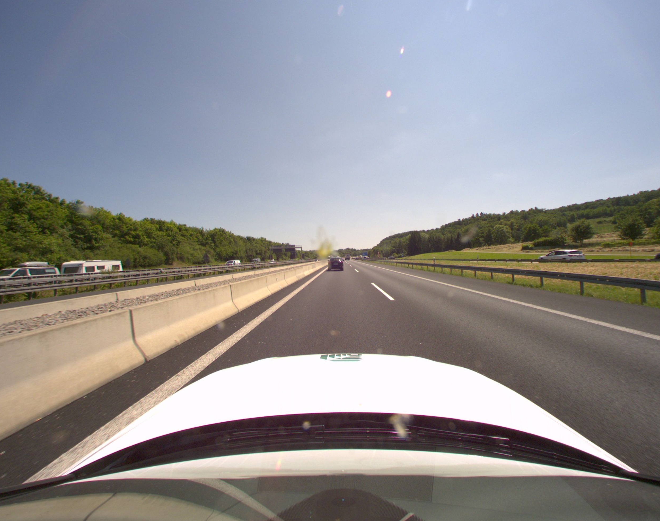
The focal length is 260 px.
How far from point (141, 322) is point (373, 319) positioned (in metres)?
4.52

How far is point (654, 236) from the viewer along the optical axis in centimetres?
5283

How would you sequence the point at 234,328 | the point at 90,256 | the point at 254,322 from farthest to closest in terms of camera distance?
the point at 90,256, the point at 254,322, the point at 234,328

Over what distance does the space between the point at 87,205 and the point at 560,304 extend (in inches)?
2651

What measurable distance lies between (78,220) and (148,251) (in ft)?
39.7

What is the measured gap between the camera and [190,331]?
16.8ft

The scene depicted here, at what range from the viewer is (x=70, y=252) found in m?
39.9

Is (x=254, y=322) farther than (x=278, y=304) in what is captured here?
No

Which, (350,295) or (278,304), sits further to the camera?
(350,295)

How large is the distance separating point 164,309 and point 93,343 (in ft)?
4.30

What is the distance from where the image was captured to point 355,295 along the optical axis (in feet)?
33.2

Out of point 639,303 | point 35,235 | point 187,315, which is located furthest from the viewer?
point 35,235

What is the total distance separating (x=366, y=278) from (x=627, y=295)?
12.3 metres

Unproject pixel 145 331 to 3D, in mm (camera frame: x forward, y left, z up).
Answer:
(4199, 2924, -1113)

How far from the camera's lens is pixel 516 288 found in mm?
11136

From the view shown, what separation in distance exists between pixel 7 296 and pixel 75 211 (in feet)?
128

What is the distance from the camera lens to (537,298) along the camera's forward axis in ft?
28.2

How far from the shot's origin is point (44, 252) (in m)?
35.8

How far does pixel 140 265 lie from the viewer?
170ft

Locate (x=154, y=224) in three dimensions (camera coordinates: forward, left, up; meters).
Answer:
(62.14, 41.51, 8.39)

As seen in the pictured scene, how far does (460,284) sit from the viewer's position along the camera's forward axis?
43.0 ft

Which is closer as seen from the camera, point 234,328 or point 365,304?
point 234,328

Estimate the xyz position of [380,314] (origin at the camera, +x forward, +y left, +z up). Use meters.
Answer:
(6.70, -1.33, -1.39)
